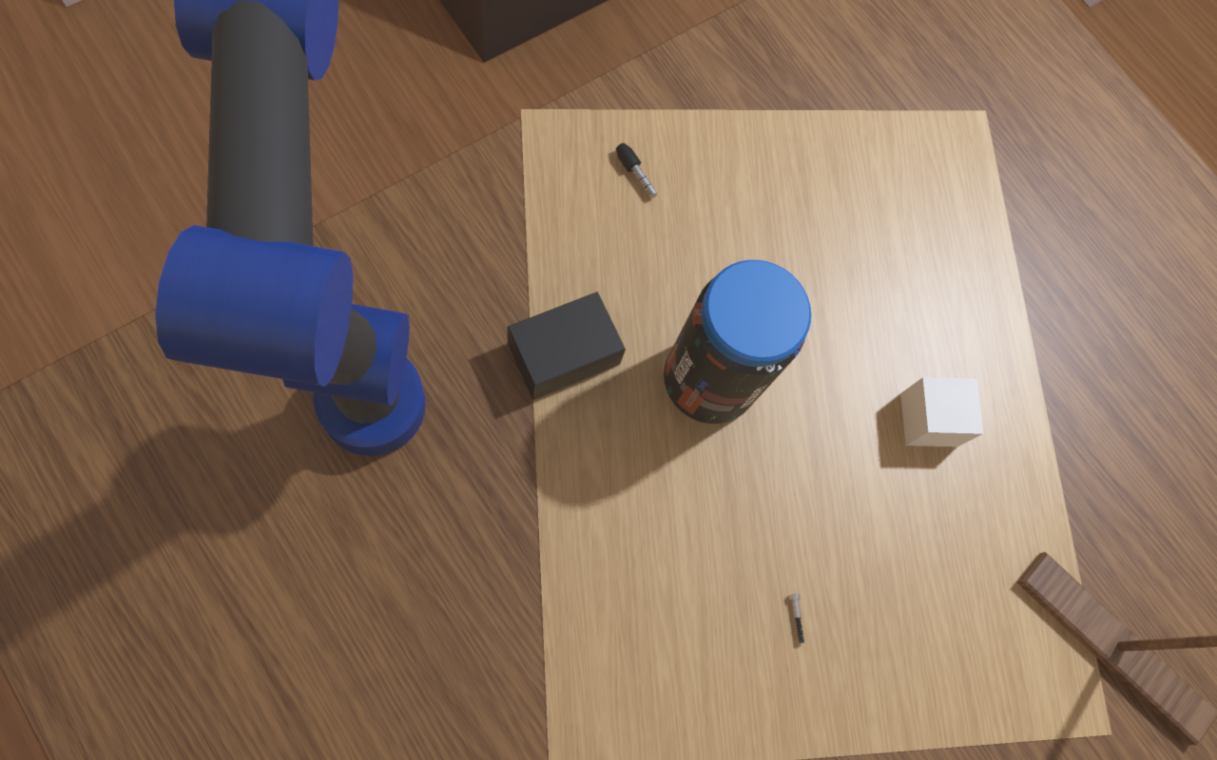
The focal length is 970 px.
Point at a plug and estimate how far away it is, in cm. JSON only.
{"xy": [633, 166], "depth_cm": 76.7}
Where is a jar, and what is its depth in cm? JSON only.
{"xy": [737, 340], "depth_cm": 58.3}
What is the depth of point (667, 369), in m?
0.703
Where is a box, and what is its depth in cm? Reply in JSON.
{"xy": [565, 345], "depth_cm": 68.7}
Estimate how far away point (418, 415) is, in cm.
67.2
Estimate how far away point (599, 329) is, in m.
0.694
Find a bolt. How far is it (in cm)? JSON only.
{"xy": [797, 616], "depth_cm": 67.9}
